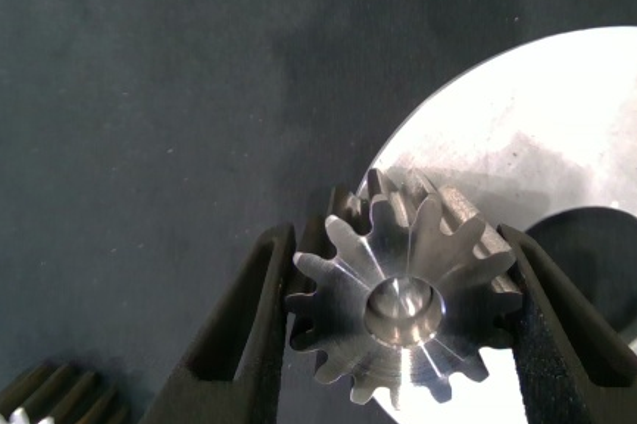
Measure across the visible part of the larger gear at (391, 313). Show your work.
True size ≈ 4.3 cm
Edges: (351, 374), (459, 212)
Apparent size = √((459 - 351)² + (374 - 212)²) = 195 px
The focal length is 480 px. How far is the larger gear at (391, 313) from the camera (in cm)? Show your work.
Distance = focal length · true size / apparent size = 480 · 4.3 / 195 = 10.6 cm
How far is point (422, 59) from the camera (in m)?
0.12
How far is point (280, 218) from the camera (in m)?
0.14
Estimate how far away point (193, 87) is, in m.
0.12
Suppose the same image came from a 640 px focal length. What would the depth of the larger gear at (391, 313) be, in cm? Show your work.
Distance = focal length · true size / apparent size = 640 · 4.3 / 195 = 14.1 cm
